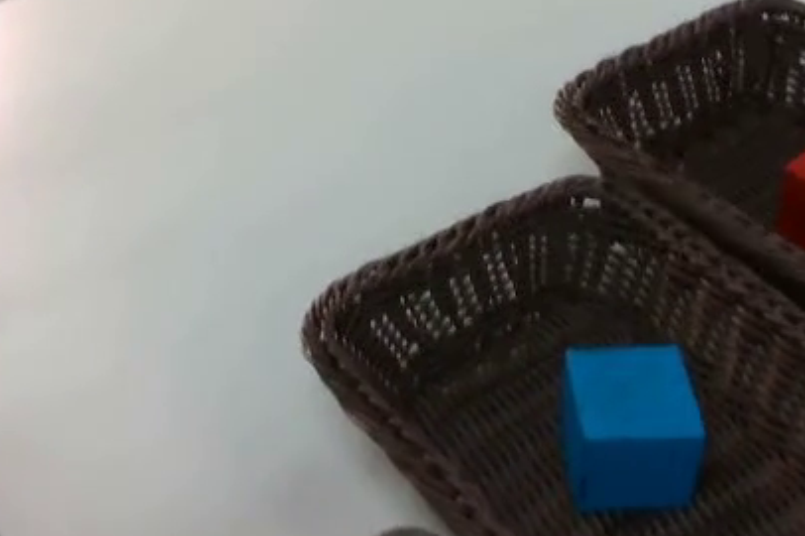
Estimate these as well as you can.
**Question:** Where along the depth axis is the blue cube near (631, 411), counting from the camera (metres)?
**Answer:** 0.494

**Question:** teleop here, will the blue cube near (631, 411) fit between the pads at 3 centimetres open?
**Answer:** No.

